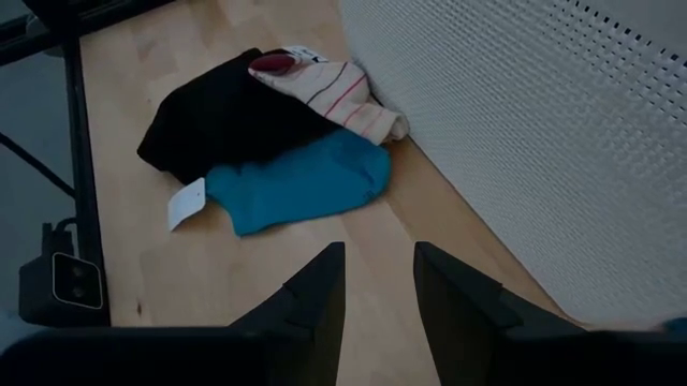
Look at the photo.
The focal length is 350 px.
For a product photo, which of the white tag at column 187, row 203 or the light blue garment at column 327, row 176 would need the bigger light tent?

the light blue garment

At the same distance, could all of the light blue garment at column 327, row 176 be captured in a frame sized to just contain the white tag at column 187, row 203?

no

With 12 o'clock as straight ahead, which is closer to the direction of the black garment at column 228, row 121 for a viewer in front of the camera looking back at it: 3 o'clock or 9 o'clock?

3 o'clock

